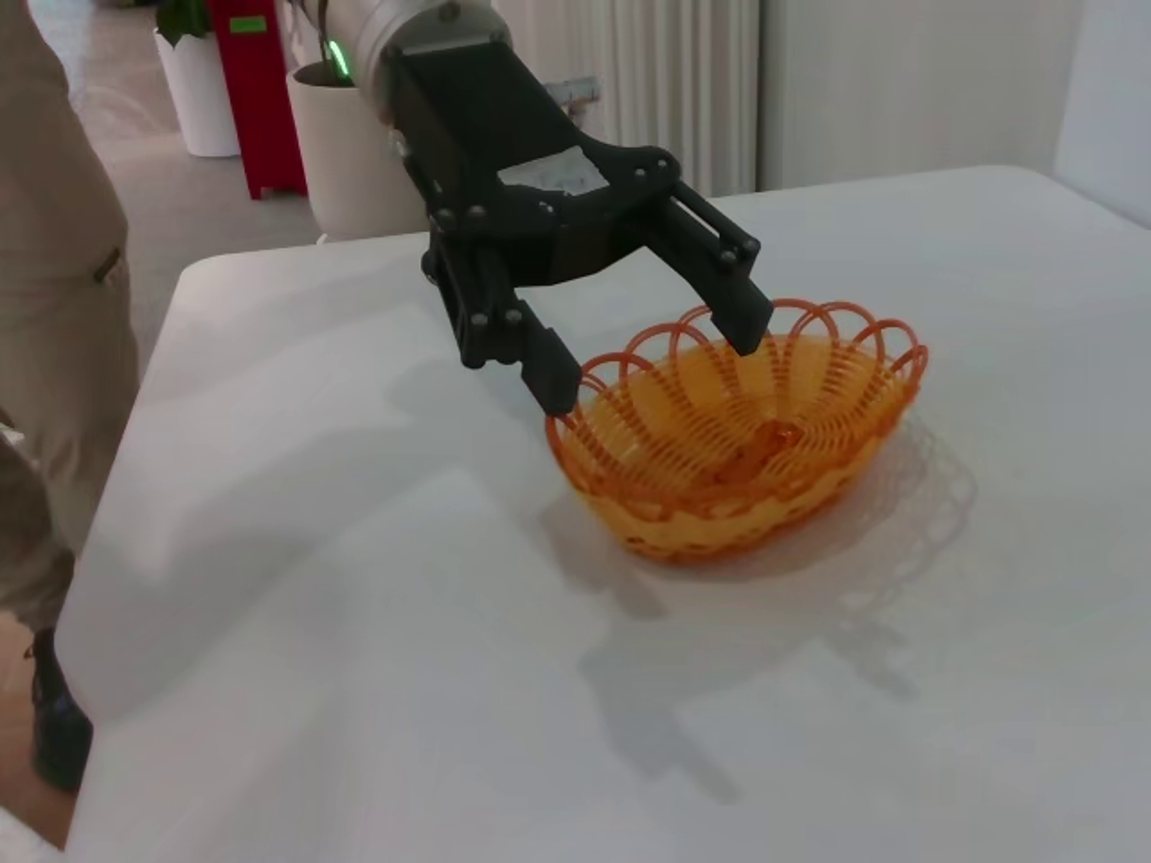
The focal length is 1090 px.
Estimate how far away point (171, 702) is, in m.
0.36
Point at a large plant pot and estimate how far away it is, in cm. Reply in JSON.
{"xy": [193, 71], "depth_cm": 307.8}
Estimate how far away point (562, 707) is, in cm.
35.0
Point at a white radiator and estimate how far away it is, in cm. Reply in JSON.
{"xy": [673, 63], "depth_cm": 183.8}
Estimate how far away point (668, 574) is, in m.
0.40
